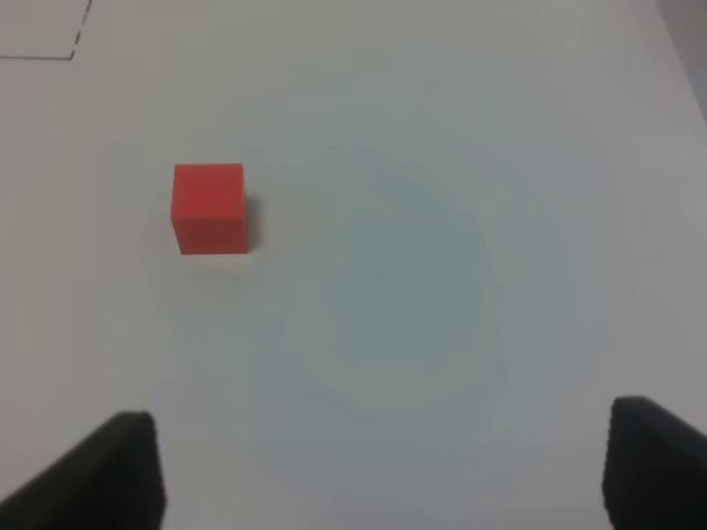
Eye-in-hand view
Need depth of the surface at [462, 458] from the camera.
Approximately 35.6 centimeters
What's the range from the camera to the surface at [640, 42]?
Approximately 56.8 centimeters
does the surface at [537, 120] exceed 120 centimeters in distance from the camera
No
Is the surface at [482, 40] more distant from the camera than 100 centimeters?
No
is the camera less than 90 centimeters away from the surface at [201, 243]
Yes
